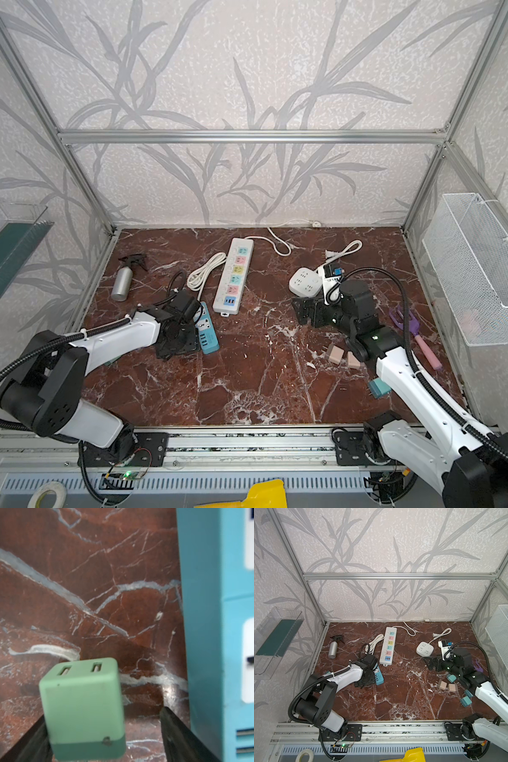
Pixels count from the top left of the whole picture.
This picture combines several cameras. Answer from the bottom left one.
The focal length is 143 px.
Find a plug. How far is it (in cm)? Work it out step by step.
Pixel: (82, 706)
Endpoints: (44, 716), (123, 706)
Size in pixels = √((123 − 44)² + (716 − 706)²) = 80 px
Actual size ≈ 3.9 cm
Depth = focal length × actual size ÷ size in pixels = 143 × 3.9 ÷ 80 = 7.0 cm
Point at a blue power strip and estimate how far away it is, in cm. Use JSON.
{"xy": [214, 640], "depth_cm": 5.9}
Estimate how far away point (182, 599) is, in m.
0.08
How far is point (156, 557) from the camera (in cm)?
7.7
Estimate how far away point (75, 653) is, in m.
0.09
